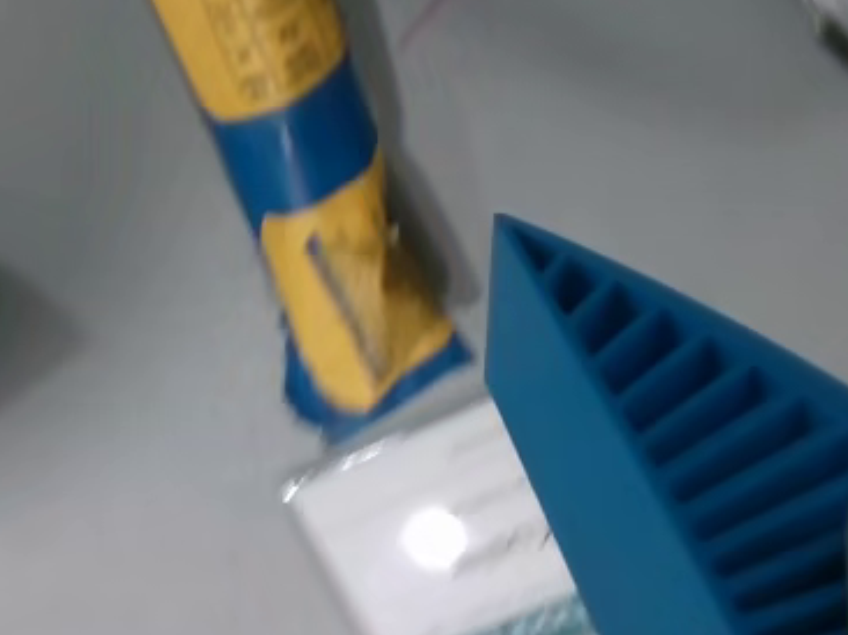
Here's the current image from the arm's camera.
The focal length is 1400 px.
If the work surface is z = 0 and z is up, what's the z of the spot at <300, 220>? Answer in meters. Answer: 0.032
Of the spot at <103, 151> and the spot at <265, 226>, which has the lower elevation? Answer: spot at <103, 151>
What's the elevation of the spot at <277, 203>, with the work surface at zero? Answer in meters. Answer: 0.031
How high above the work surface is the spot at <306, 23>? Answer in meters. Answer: 0.031
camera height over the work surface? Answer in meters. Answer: 0.289
